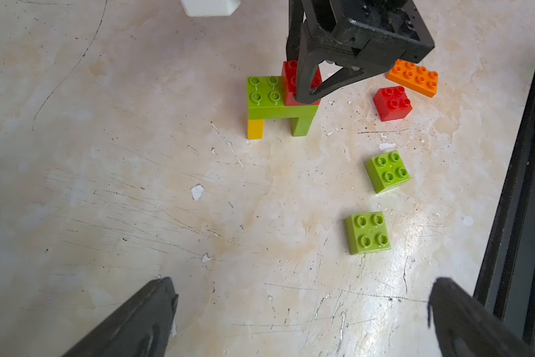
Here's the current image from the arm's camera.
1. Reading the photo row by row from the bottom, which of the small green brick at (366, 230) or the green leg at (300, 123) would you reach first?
the small green brick
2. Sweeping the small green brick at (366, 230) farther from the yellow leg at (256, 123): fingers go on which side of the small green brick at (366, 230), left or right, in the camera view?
left
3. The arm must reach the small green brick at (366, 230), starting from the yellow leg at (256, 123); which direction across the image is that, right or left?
right
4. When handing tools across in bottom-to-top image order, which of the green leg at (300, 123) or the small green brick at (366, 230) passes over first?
the small green brick
